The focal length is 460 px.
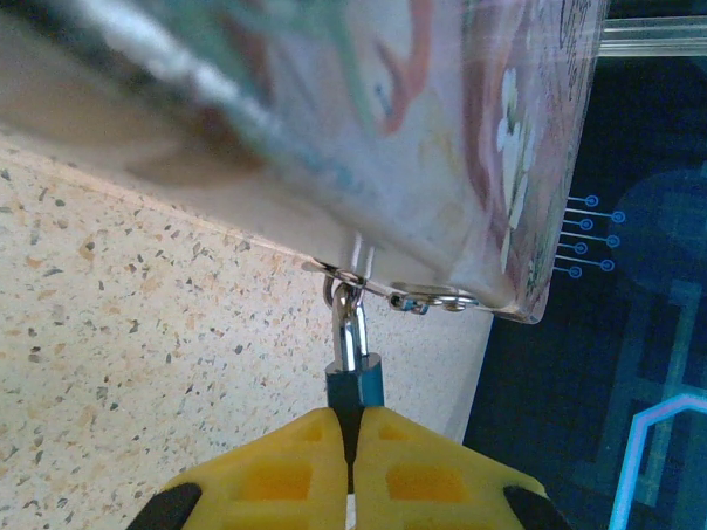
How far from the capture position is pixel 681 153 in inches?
25.41

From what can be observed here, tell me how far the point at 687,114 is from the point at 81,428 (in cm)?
80.9

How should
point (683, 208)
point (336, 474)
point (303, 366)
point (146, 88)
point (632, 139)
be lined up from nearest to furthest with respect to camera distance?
point (146, 88)
point (336, 474)
point (303, 366)
point (683, 208)
point (632, 139)

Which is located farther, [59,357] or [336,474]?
[59,357]

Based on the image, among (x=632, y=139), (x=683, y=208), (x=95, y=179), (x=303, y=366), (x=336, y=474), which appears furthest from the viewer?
(x=632, y=139)

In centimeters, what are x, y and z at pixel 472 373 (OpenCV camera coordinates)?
(15.2, 14.0, 58.6)

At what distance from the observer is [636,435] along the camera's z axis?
1.987ft

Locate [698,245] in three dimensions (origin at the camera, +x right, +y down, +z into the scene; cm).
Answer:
(46.8, -2.7, 61.8)

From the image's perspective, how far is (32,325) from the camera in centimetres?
9.5

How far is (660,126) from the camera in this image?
66.3cm

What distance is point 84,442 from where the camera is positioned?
111 mm

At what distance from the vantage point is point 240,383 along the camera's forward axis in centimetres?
16.2

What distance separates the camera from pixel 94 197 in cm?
10.1

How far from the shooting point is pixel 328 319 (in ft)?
0.690

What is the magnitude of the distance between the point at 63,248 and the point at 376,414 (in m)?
0.075

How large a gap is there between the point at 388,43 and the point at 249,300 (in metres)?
0.122

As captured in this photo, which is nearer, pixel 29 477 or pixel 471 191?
pixel 471 191

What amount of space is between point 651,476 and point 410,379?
1.511 feet

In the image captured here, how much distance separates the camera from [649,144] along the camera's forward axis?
0.665 m

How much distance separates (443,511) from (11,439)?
0.305 ft

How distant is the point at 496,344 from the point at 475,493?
26.62 inches

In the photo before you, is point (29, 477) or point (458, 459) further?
point (29, 477)

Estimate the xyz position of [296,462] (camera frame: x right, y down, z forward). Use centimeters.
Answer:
(-0.9, 3.0, 7.0)
